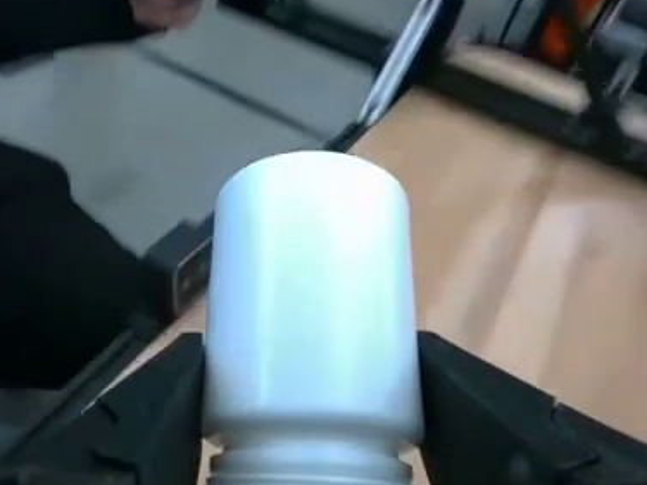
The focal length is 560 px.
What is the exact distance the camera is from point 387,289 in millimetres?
98

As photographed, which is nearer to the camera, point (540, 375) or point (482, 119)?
point (540, 375)

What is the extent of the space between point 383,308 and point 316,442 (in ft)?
0.082

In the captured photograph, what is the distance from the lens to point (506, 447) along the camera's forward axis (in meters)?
0.070

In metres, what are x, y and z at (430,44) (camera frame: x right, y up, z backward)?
(0.109, 0.206, -0.602)

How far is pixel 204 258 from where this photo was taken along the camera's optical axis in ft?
1.115

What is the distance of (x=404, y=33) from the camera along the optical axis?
57.6cm

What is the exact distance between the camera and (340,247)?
9.7 cm

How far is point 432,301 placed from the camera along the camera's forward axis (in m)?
0.414

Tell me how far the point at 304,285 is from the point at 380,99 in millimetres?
507

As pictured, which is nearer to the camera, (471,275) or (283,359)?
(283,359)

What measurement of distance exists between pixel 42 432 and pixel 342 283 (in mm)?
267

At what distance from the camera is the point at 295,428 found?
8.3cm

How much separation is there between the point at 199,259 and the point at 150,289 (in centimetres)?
3.5

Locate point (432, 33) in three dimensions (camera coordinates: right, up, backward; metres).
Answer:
(0.109, 0.214, -0.595)

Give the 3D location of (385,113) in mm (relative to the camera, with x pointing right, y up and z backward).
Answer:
(61, 132, -586)

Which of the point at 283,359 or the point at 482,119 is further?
the point at 482,119

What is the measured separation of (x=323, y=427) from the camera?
83 millimetres

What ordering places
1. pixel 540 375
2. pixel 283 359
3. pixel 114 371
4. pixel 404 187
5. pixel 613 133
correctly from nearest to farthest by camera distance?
pixel 283 359, pixel 114 371, pixel 540 375, pixel 404 187, pixel 613 133

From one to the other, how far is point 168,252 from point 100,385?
8.8 cm

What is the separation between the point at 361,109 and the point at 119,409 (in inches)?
20.97

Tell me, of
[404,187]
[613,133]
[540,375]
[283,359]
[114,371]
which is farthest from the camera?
[613,133]

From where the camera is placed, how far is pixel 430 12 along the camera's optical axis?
0.572 metres
